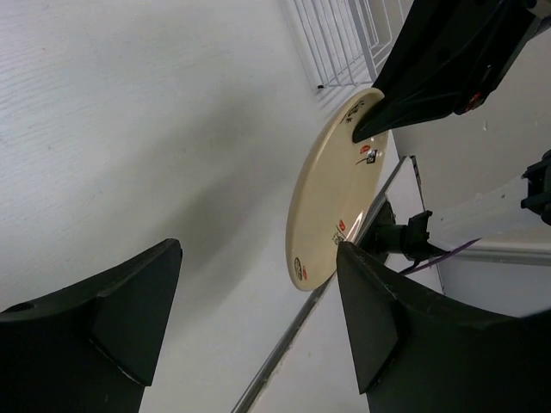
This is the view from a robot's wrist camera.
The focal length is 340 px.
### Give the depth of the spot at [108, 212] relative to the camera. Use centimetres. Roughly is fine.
31

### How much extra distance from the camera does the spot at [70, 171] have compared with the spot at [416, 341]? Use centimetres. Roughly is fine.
22

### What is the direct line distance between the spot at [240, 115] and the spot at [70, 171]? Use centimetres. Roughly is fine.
22

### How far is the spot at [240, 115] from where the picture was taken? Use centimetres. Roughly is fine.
44

